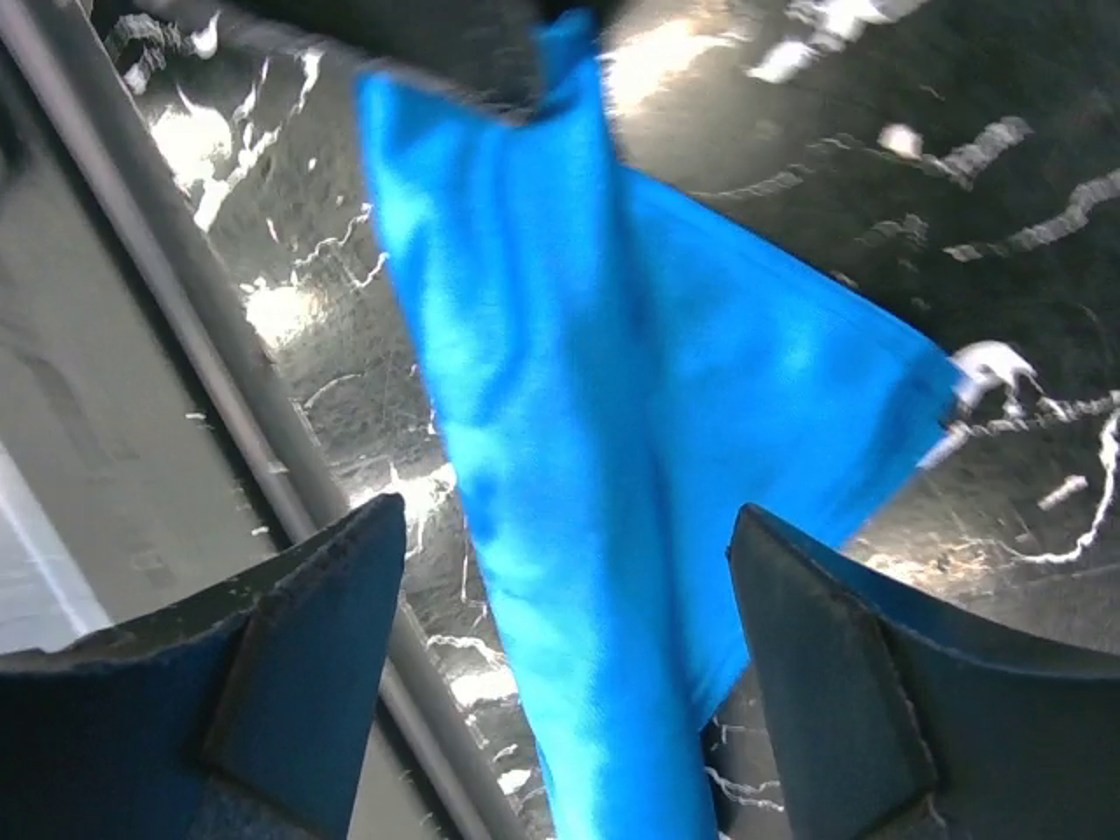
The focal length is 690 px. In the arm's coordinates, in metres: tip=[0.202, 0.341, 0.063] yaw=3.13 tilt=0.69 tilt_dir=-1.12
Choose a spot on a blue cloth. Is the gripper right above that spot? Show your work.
Blue cloth: pixel (639, 371)
Spot straight below the gripper: (604, 469)
Error right in the picture ~ 0.006 m
Error up in the picture ~ 0.024 m
Picture right, in the arm's axes = (cos(yaw), sin(yaw)) = (cos(3.13), sin(3.13)) = (-1.000, 0.012)
Picture up, in the arm's axes = (-sin(yaw), cos(yaw)) = (-0.012, -1.000)
Move = error right * picture right + error up * picture up = 0.006 * (-1.000, 0.012) + 0.024 * (-0.012, -1.000) = (-0.006, -0.024) m
Target = tip + move = (0.202, 0.341) + (-0.006, -0.024) = (0.196, 0.317) m
Distance to move = sqrt((-0.006)**2 + (-0.024)**2) = 0.025 m
Lined up (within 0.02 m)? 0.025 >= 0.02, so no
